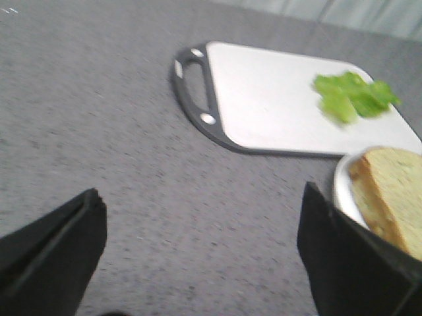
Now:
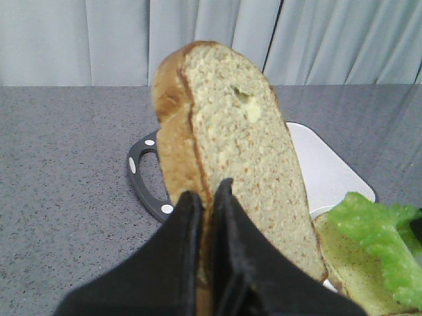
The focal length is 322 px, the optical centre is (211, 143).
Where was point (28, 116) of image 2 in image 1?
[74, 2]
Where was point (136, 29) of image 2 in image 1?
out of view
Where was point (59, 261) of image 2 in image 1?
[93, 143]
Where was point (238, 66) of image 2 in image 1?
moved
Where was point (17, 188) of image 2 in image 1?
[57, 68]
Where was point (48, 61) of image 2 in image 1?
out of view
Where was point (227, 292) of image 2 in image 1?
on the gripper
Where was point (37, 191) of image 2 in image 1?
[78, 75]
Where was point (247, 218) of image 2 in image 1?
on the gripper
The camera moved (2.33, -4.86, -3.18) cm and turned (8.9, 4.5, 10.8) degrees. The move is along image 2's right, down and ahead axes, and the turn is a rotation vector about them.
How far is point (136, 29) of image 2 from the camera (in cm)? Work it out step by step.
Same point in image 1: out of view, so can't triangulate
Estimated depth ≈ 63.8 cm
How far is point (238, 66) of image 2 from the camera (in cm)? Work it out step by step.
Same point in image 1: it moved, so can't triangulate
Estimated depth ≈ 15.8 cm
